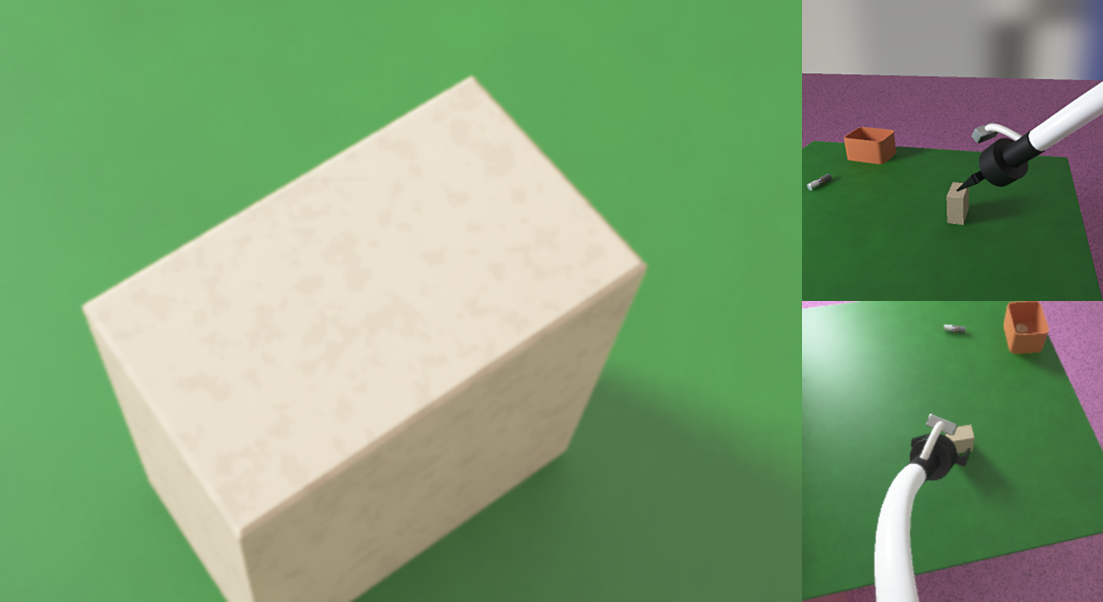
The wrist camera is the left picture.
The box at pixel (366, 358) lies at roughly 0.17 m from the camera.
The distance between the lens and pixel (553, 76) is 0.29 m.
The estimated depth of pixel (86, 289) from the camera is 0.26 m.
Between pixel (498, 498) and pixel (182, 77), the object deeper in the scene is pixel (182, 77).
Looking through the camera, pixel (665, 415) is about 0.25 m away.
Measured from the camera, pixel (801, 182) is 0.28 m away.
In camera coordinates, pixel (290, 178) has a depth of 0.27 m.
